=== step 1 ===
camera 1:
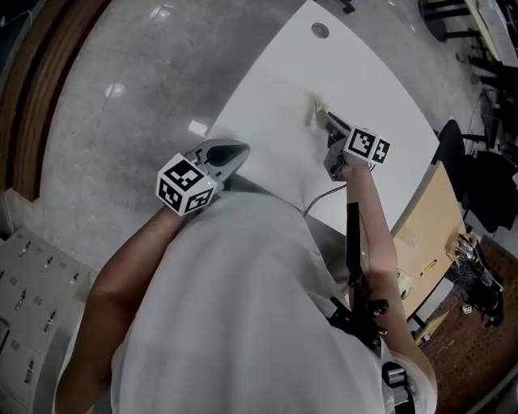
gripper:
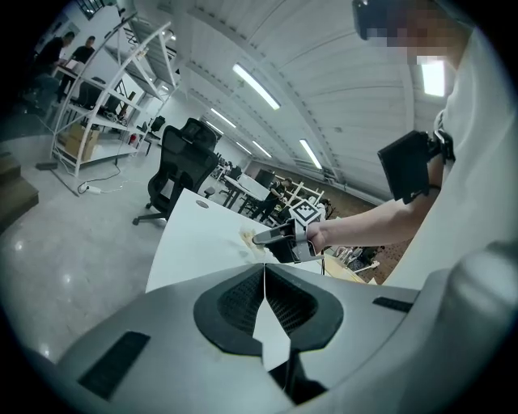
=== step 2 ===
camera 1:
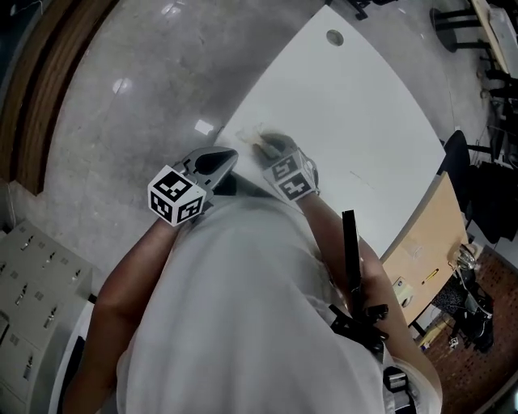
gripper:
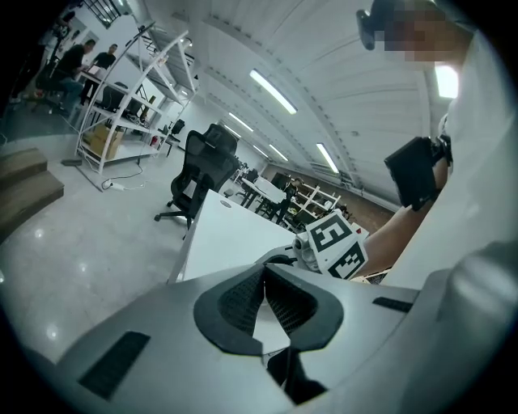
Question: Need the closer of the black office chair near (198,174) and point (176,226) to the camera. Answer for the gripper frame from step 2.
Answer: black office chair near (198,174)

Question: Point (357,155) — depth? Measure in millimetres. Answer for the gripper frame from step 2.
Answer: 2483

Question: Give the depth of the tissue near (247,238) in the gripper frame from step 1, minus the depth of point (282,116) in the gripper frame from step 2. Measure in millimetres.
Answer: -2854

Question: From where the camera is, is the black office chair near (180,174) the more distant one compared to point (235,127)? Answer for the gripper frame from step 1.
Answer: No.

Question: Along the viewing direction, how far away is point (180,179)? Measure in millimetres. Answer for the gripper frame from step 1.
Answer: 878

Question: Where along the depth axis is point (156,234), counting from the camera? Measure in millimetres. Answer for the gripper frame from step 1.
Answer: 1093

